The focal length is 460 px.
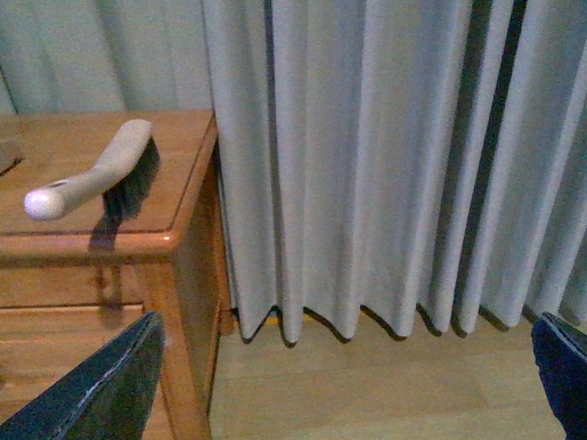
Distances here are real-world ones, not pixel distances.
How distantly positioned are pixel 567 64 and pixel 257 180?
546mm

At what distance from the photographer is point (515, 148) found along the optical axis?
0.781 metres

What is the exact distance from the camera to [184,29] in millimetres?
697

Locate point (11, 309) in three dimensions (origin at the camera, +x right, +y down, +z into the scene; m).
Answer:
(-0.304, 0.097, 0.495)

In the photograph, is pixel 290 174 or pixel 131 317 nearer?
pixel 131 317

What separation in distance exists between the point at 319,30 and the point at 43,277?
51.1 centimetres

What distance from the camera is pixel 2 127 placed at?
0.692m

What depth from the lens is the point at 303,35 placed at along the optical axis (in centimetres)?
67.0

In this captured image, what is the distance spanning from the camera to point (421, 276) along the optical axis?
0.980m

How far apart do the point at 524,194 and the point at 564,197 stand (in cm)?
9.3

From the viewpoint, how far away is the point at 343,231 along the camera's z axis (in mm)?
863

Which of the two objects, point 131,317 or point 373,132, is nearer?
point 131,317

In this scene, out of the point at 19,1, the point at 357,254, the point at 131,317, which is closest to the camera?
the point at 131,317

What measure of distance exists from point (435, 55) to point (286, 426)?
2.224 ft

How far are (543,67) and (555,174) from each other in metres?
0.186

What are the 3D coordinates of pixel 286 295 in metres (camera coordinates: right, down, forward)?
(-0.013, 0.152, 0.907)

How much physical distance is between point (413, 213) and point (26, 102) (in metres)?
0.681

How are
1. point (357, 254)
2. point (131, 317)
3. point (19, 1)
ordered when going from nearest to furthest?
point (131, 317) < point (19, 1) < point (357, 254)

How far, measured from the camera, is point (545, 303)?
3.259 ft

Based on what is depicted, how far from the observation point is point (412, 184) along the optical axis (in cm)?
81.9

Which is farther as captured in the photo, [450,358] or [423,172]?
[450,358]

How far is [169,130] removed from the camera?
67.2 centimetres

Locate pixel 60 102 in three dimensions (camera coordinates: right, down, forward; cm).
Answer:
(-37.2, -18.9, 73.8)
